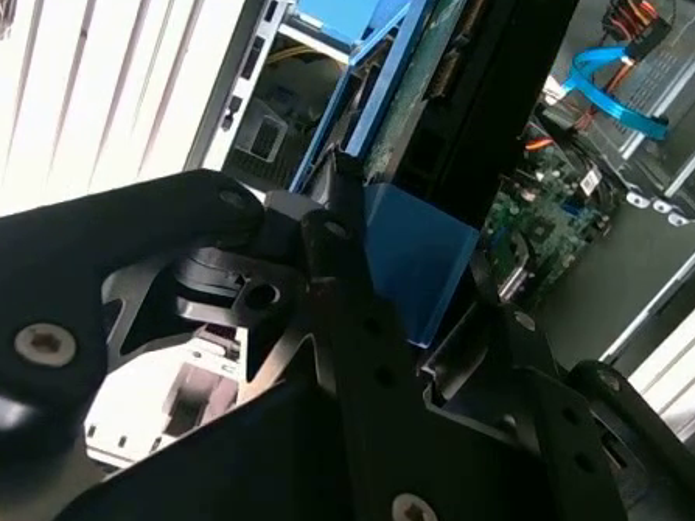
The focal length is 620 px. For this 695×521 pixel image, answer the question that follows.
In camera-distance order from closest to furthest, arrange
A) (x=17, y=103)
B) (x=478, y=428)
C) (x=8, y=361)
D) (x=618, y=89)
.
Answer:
1. (x=8, y=361)
2. (x=478, y=428)
3. (x=618, y=89)
4. (x=17, y=103)

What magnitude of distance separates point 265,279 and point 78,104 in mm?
520

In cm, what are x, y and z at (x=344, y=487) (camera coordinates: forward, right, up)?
(6.8, 0.0, -2.5)

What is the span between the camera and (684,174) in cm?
39.6

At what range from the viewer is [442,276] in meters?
0.13

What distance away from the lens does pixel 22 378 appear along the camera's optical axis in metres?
0.06

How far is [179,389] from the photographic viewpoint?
726mm

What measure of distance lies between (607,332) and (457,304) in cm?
39.2

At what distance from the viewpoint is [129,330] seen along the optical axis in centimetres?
9.7

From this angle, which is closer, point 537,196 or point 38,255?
point 38,255

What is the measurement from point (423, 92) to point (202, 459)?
9.7 centimetres

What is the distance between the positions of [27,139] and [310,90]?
10.70 inches

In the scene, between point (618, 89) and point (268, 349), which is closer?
point (268, 349)

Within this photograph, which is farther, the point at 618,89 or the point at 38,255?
the point at 618,89

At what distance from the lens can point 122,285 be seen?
8.7 cm

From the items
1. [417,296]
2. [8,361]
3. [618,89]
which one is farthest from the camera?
[618,89]

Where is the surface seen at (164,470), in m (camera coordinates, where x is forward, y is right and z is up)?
(0.065, -0.019, -0.022)

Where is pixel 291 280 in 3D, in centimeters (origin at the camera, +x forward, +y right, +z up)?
(11.0, -1.0, -0.4)

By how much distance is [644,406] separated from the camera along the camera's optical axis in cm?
11.3

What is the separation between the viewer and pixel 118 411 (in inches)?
30.01

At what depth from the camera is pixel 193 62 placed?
529 millimetres

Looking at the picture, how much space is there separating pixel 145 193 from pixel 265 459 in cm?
4.8

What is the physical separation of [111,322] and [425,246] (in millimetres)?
63
